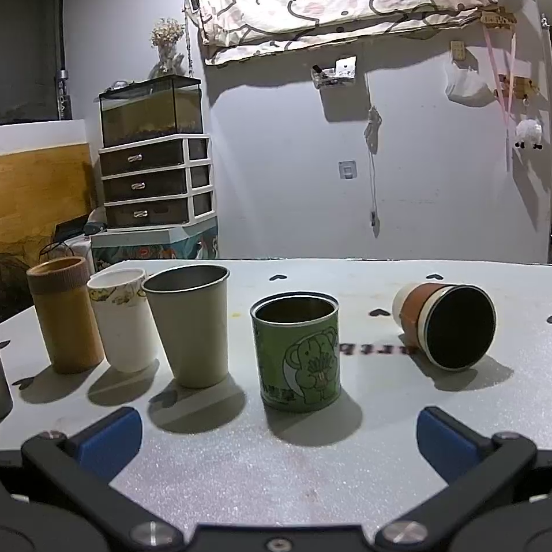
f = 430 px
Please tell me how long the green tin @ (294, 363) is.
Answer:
10.5 cm
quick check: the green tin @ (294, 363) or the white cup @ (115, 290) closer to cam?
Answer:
The green tin
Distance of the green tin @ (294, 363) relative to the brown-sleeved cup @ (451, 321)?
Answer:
15.7 cm
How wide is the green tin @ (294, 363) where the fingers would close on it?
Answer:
6.6 cm
